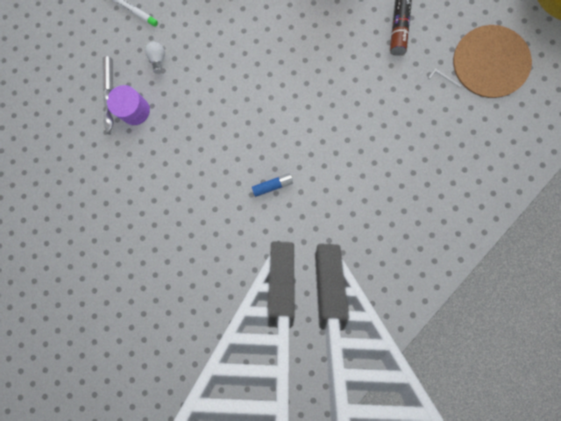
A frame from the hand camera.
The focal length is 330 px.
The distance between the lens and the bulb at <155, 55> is 41.5 cm.
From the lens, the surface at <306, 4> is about 43.3 cm away.
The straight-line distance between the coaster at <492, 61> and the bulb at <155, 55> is 42.1 cm.
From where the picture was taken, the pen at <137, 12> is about 43.3 cm away.
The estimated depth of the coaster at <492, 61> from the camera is 41.2 cm.
